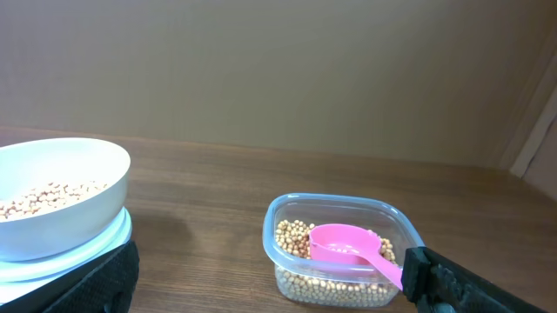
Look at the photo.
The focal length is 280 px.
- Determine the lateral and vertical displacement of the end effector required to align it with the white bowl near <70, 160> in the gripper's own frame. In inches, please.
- left: 10.4 in and down: 3.3 in
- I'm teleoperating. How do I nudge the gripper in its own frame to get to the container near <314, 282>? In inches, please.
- right: 1.4 in, down: 5.7 in and forward: 4.7 in
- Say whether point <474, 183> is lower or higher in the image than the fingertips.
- higher
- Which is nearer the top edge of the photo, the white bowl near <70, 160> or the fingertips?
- the white bowl near <70, 160>
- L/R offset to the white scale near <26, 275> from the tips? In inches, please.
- left: 8.8 in
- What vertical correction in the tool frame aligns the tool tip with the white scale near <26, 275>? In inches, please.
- down: 5.1 in
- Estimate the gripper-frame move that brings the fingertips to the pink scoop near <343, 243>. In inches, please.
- right: 3.0 in, down: 6.0 in and forward: 7.0 in
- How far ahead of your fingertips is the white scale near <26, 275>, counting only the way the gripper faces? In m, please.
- 0.111 m
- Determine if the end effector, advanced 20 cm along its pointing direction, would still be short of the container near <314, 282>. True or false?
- false
